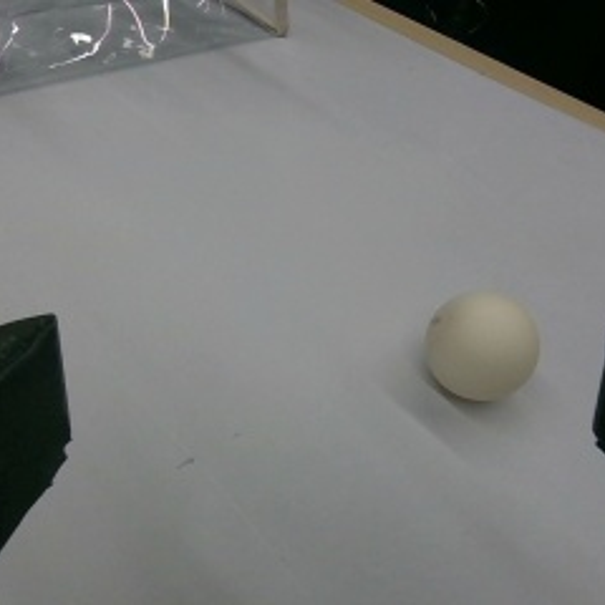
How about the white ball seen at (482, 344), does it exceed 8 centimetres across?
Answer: no
